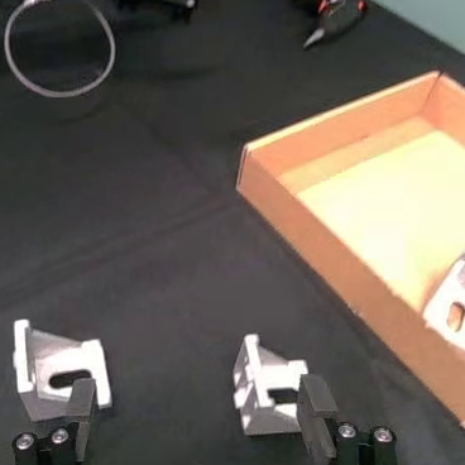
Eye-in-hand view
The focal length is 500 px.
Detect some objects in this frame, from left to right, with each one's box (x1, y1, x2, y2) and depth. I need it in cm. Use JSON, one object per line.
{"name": "silver metal bracket", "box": [14, 320, 111, 422], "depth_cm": 25.4}
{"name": "silver metal bracket", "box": [232, 334, 308, 436], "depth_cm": 25.5}

